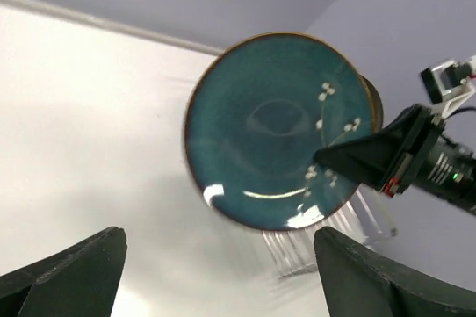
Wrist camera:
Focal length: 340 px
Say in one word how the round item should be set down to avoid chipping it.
Gently
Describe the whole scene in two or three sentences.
A dark green plate with a brown rim and a pale branch-like floral pattern is at a black robot gripper on the right, above a light-coloured slotted rack. Below is a white surface, with a plain greyish area beyond its edge. Two dark gripper fingers show at the bottom of the view.
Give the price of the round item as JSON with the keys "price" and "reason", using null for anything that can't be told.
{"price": null, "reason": "The price can't be told from the photo."}
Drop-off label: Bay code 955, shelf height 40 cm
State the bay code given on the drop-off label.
Bay code 955
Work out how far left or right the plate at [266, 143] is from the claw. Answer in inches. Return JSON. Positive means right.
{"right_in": 1.8}
